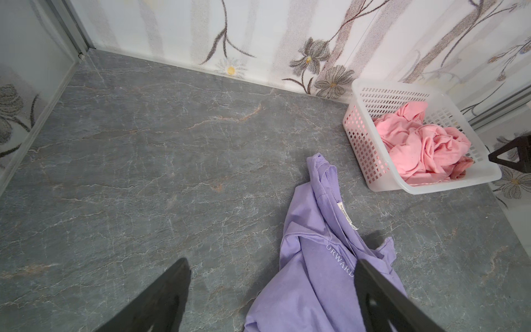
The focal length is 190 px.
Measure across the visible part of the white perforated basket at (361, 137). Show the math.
Physical size ≈ 34.6 cm
Opposite edges: (346, 133), (483, 143)
Size in the image = √((483 - 346)² + (143 - 133)²) = 137 px
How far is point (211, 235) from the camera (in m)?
0.301
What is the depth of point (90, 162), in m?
0.295
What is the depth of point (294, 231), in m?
0.296
